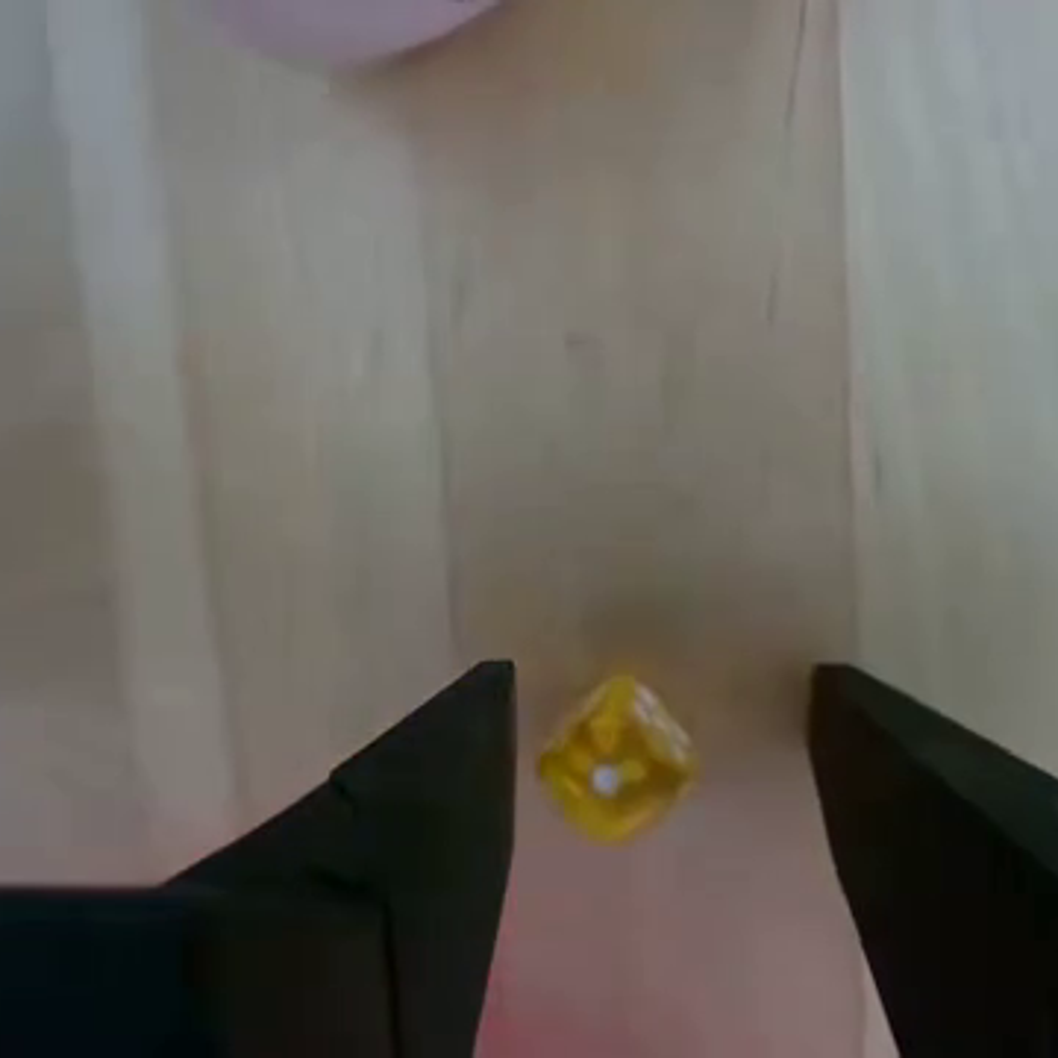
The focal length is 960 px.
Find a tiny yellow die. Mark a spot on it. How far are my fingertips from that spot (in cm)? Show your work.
Where the fingertips would meet: at (660, 706), depth ~ 11.0 cm
Tiny yellow die: at (615, 756), depth ~ 10.5 cm
Forward = object depth - fingertip depth = 10.5 - 11.0 = -0.5 cm
Right of the fingertips ~ -0.5 cm
Down from the fingertips ~ 0.5 cm
Straight-line distance = sqrt(forward**2 + right**2 + down**2) = sqrt((-0.5)**2 + (-0.5)**2 + 0.5**2) = 0.9 cm
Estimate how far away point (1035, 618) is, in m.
0.101
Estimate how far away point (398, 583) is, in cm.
11.2
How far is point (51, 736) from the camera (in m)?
0.123
